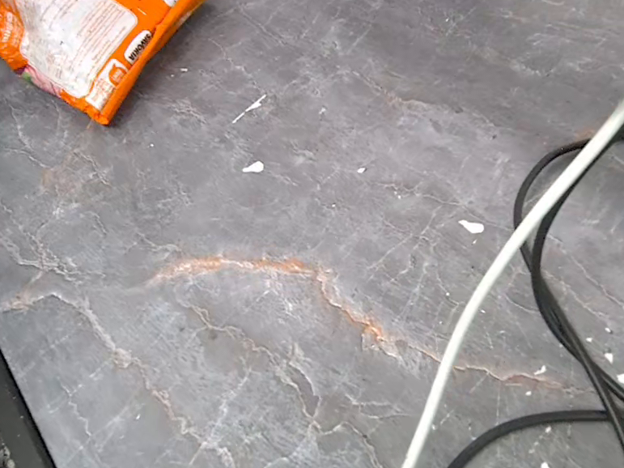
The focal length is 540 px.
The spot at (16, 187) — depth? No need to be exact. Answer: 32 cm.
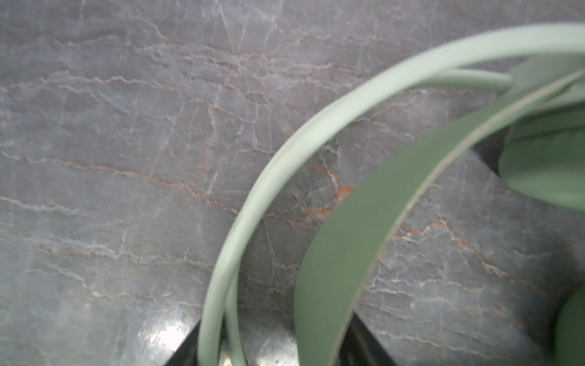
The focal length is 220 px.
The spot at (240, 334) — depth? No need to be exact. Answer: 10 cm.
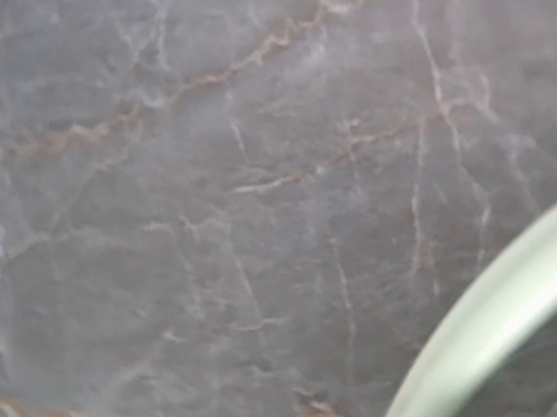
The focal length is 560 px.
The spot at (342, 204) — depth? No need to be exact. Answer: 10 cm.
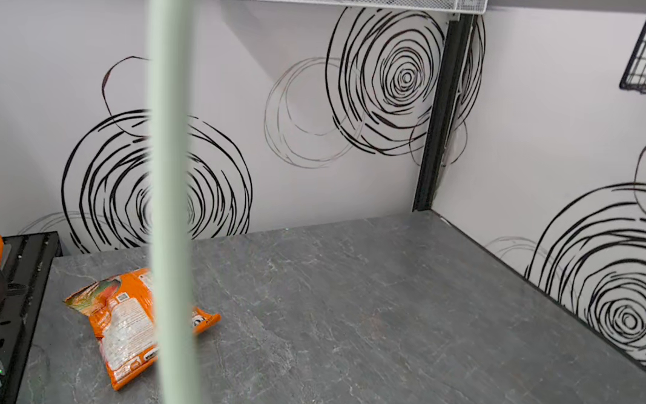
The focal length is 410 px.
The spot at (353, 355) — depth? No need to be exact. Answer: 49 cm.
